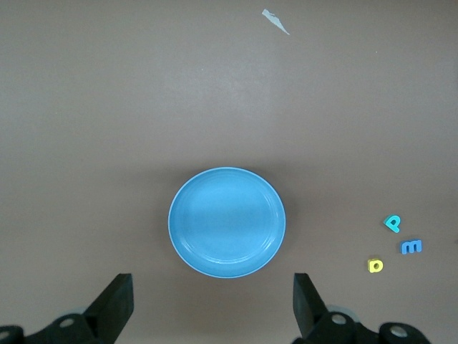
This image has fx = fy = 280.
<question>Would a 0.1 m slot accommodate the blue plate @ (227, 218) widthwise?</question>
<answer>nope</answer>
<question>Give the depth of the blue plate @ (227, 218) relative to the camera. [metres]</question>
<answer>approximately 0.485 m</answer>
